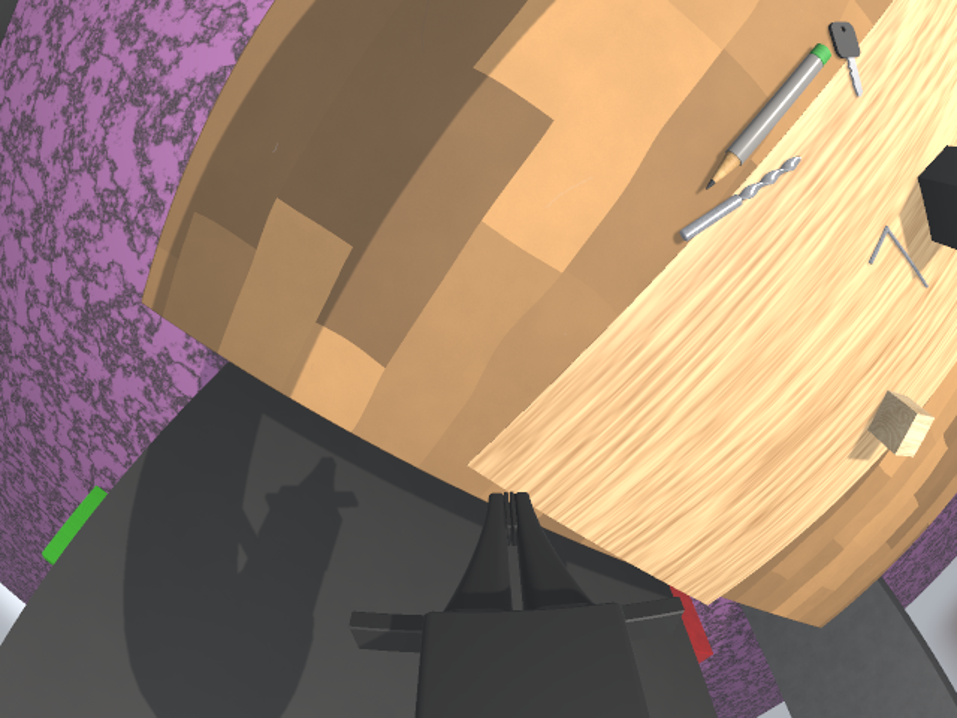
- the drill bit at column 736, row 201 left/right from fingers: right 11.8cm
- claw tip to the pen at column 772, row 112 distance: 22.0cm
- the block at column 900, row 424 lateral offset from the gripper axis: right 31.0cm
